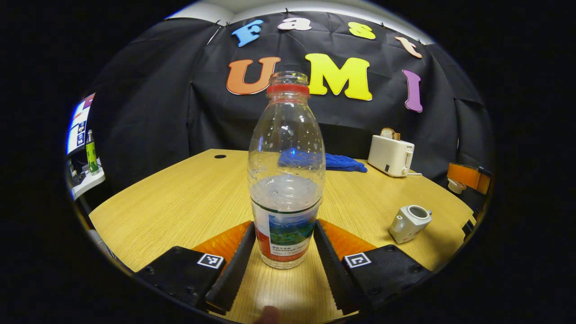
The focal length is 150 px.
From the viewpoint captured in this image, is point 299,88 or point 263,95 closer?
point 299,88

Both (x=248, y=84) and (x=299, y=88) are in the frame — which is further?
(x=248, y=84)

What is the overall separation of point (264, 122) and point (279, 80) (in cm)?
3.5

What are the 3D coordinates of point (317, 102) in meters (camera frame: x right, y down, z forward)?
(0.136, -0.324, 0.587)

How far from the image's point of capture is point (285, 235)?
0.339 ft

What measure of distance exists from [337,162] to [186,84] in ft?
3.026

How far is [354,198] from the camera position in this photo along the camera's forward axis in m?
0.305

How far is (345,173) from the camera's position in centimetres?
47.6

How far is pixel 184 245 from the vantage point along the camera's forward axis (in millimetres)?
132

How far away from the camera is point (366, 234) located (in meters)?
0.185

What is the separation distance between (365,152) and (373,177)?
0.248 meters

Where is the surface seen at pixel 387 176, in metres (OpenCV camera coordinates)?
(0.396, 0.047, 0.466)

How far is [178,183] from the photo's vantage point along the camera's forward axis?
1.002ft

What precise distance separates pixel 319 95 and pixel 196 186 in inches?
24.78

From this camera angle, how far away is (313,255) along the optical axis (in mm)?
152

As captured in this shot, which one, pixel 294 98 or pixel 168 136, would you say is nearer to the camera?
pixel 294 98

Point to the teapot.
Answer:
[408,223]

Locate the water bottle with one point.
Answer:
[286, 180]

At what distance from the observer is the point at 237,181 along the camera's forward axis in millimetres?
363
